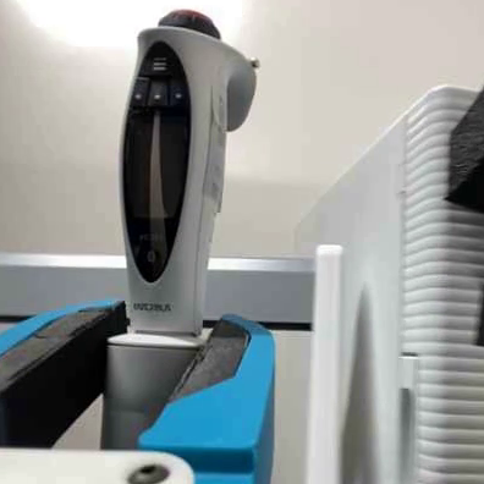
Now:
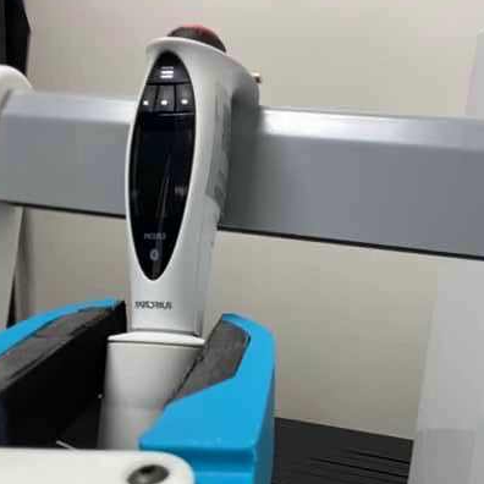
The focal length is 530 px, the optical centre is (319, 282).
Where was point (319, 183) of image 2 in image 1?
hidden
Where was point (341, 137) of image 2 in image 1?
hidden
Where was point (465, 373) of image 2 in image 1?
[298, 449]
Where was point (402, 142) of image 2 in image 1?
[220, 268]
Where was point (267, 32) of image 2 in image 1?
hidden
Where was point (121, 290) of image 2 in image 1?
hidden
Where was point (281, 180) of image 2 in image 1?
hidden
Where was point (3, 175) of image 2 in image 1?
out of view
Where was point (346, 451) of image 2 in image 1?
out of view
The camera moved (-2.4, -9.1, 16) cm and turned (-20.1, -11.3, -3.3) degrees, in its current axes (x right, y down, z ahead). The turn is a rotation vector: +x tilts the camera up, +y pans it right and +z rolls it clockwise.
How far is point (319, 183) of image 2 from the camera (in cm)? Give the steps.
Match in image 1: hidden, so can't triangulate
Estimated depth ≈ 20.4 cm
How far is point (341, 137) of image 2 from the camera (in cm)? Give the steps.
Match in image 1: hidden, so can't triangulate
Estimated depth ≈ 20.3 cm
